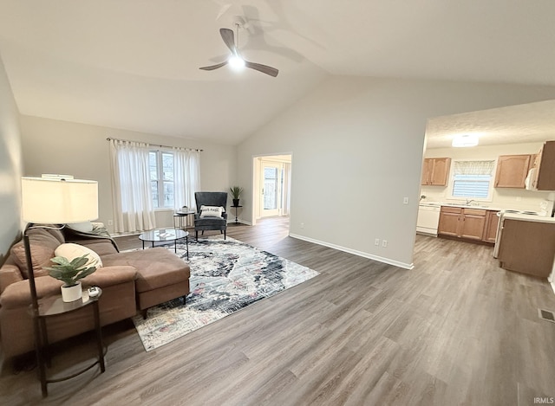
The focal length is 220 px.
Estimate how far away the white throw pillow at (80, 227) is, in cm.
349.2
